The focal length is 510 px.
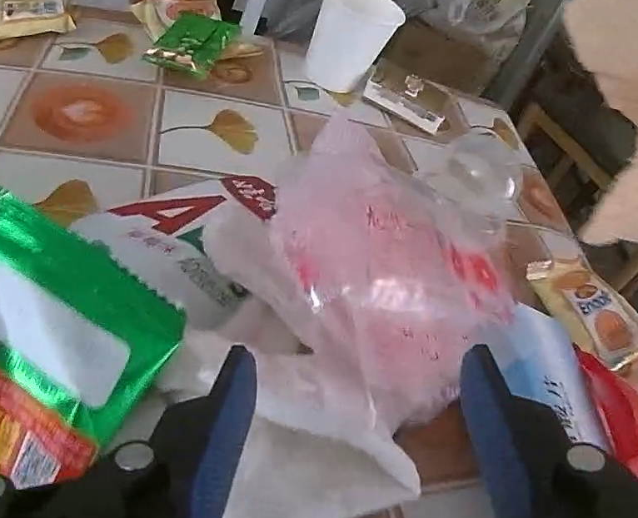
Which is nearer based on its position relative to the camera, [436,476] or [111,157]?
[436,476]

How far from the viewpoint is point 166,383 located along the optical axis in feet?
0.48

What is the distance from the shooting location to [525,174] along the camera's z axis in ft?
1.54

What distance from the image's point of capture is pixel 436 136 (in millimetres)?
448

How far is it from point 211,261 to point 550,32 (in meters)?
1.65

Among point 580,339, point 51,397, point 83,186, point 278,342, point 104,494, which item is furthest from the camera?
point 580,339

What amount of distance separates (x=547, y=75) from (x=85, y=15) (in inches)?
51.52

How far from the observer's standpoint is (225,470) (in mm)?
89

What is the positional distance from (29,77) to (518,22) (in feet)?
5.28

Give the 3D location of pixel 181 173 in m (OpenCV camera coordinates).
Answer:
(-0.084, -0.051, 0.299)

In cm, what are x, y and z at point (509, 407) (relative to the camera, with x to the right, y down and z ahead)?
(3.5, 2.8, 8.8)

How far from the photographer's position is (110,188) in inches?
10.68

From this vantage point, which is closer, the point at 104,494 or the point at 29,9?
the point at 104,494

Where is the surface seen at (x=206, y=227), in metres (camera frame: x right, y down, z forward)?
(-0.043, -0.012, 0.190)

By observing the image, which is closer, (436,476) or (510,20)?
(436,476)

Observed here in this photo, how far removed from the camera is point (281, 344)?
0.19 meters

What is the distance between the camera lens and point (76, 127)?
11.63 inches

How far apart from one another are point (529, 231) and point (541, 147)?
1013 millimetres

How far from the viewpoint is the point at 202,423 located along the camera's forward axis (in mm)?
88

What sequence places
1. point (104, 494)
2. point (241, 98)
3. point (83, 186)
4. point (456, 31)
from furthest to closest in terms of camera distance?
point (456, 31)
point (241, 98)
point (83, 186)
point (104, 494)

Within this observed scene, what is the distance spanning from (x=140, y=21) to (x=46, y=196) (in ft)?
0.74

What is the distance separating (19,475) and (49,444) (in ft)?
0.05

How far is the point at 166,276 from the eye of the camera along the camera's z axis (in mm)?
171
